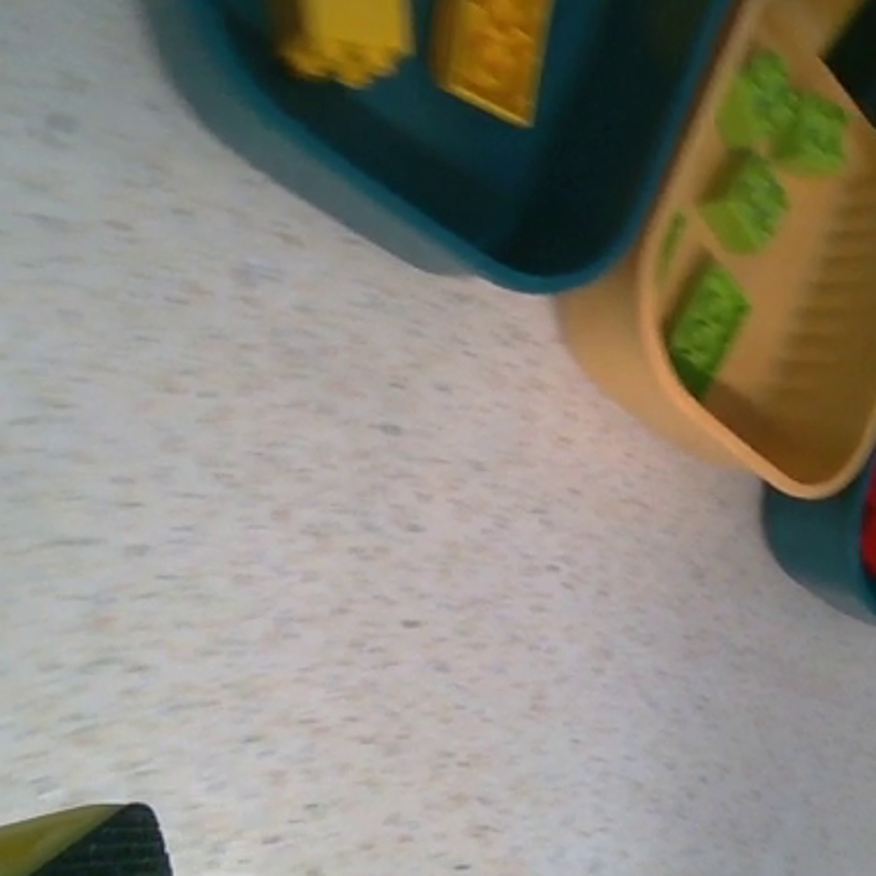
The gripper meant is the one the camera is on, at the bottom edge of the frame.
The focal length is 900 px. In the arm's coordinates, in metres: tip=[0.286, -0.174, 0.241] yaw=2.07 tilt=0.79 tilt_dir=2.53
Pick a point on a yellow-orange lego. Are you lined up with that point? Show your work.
Yellow-orange lego: pixel (491, 28)
Spot straight below the gripper: (59, 555)
Error right in the image: about 0.139 m
Error up in the image: about 0.171 m
Image right, in the arm's axes = (cos(yaw), sin(yaw)) = (cos(2.07), sin(2.07)) = (-0.479, 0.878)
Image up, in the arm's axes = (-sin(yaw), cos(yaw)) = (-0.878, -0.479)
Move = error right * image right + error up * image up = 0.139 * (-0.479, 0.878) + 0.171 * (-0.878, -0.479) = (-0.217, 0.040) m
Target = tip + move = (0.286, -0.174) + (-0.217, 0.040) = (0.069, -0.134) m
Distance to move = sqrt((-0.217)^2 + 0.040^2) = 0.221 m
Lined up (within 0.02 m)? 0.221 >= 0.02, so no
